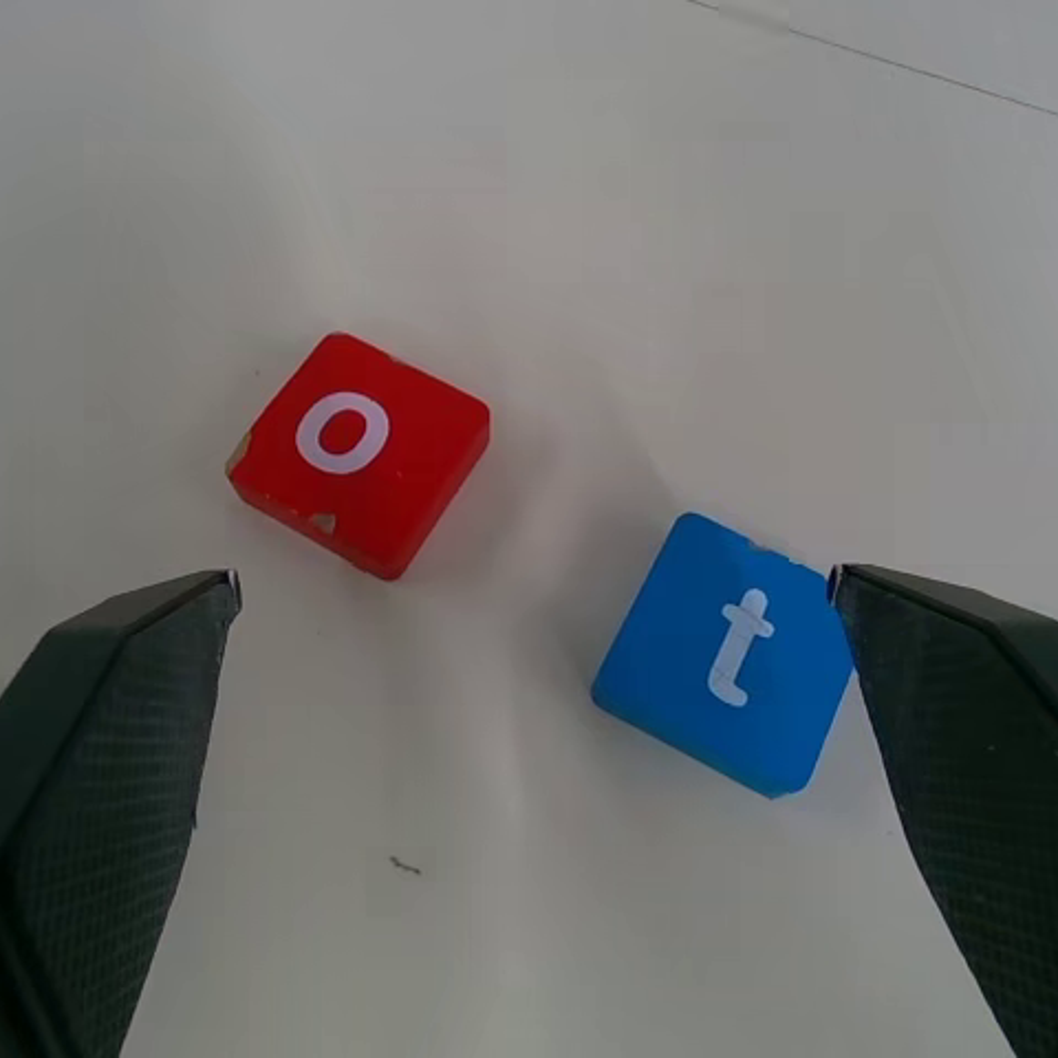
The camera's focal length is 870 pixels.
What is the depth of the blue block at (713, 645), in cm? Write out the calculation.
Real span ≈ 3.2 cm
Edges: (632, 604), (835, 706)
Apparent span = sqrt((835 - 632)^2 + (706 - 604)^2) = 227 px
Depth = focal length * real span / apparent span = 870 * 3.2 / 227 = 12.3 cm
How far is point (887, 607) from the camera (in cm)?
9.2
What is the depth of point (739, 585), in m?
0.132
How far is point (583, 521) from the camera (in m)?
0.152
